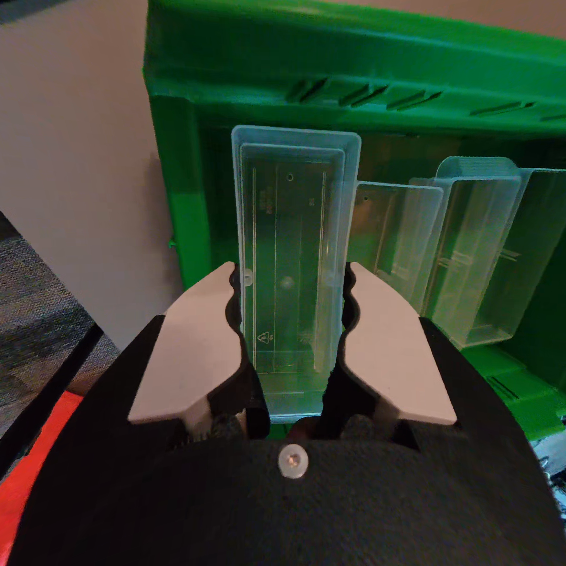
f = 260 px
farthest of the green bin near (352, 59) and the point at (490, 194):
the point at (490, 194)
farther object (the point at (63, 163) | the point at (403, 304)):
the point at (63, 163)
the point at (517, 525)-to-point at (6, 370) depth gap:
88.3cm
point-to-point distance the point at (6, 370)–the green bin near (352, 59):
133.1cm
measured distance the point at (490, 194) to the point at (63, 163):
26.4cm
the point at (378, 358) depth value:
7.5cm
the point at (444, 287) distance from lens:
22.2cm
